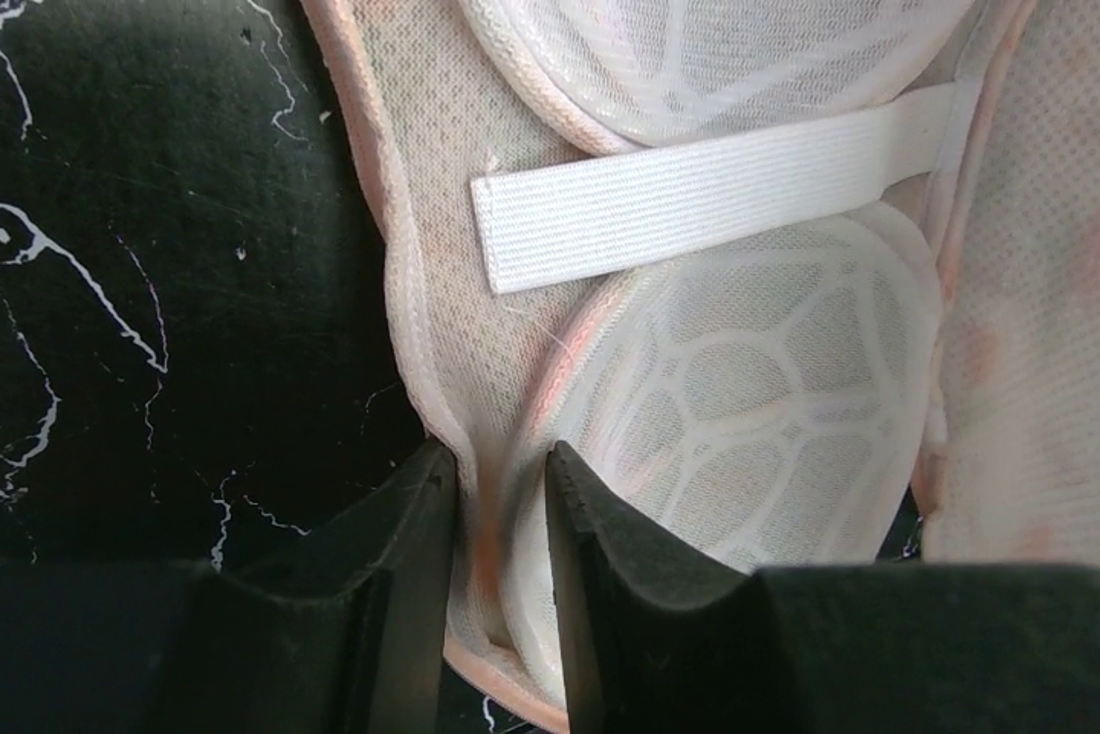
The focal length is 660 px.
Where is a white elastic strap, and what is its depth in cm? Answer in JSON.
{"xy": [604, 214], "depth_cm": 13.7}
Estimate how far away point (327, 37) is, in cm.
11.1
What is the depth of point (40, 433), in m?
0.12
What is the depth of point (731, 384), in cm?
17.6
